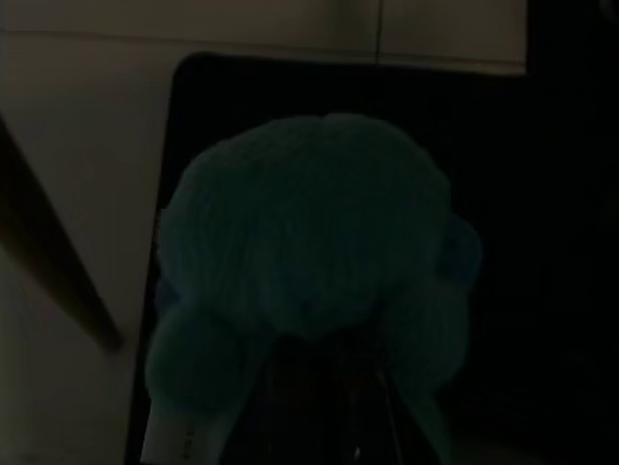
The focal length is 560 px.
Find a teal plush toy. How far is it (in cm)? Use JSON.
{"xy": [308, 227], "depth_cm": 10.5}
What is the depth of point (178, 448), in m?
0.134
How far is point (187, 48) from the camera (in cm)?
80.3
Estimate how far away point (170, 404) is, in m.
0.118
